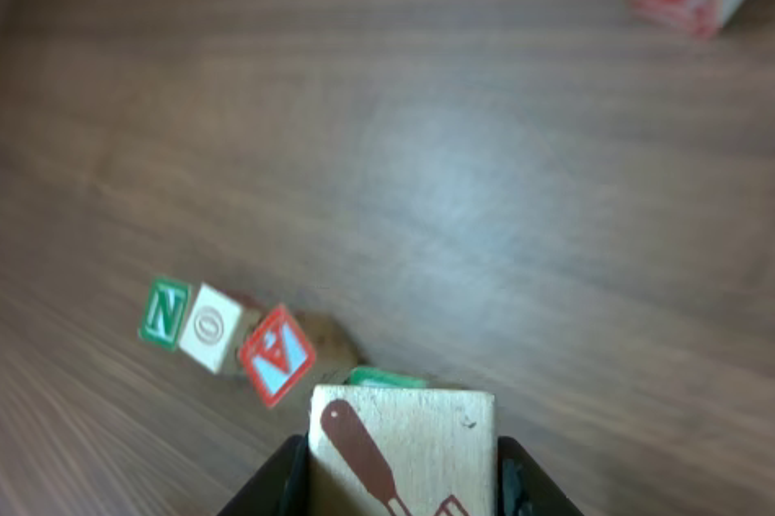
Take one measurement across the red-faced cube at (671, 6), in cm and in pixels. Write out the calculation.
Actual span ≈ 3.4 cm
Opposite edges: (632, 6), (738, 6)
Span in the image = 738 − 632 = 106 px
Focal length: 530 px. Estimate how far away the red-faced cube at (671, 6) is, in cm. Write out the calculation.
Distance = focal length × actual span ÷ span in the image = 530 × 3.4 ÷ 106 = 17.0 cm
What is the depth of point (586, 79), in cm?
19.4
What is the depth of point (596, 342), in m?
0.17
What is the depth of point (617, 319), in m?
0.17
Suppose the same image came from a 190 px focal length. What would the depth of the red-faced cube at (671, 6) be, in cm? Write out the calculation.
Distance = focal length × actual span ÷ span in the image = 190 × 3.4 ÷ 106 = 6.1 cm
